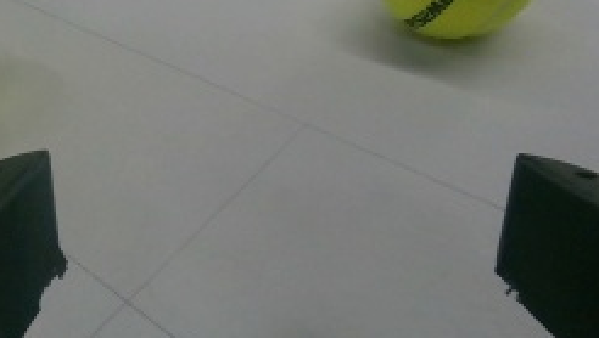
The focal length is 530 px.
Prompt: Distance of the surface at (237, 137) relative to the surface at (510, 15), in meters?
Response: roughly 0.118 m

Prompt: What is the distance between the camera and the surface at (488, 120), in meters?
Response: The camera is 0.205 m from the surface at (488, 120).

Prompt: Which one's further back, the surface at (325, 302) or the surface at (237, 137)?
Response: The surface at (237, 137).

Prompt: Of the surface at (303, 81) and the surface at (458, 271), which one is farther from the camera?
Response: The surface at (303, 81) sits farther back.

